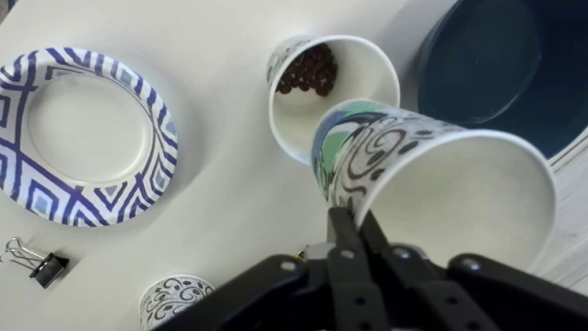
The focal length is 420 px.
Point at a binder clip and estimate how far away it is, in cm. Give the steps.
Pixel: (48, 270)
Edge pixels: (6, 243), (59, 275)
Size in the image = √((59 − 6)² + (275 − 243)²) = 62 px
True size ≈ 5.7 cm
Depth = focal length × true size ÷ size in the image = 420 × 5.7 ÷ 62 = 38.6 cm
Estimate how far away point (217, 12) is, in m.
0.342
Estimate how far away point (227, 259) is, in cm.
45.3
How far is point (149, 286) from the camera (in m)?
0.451
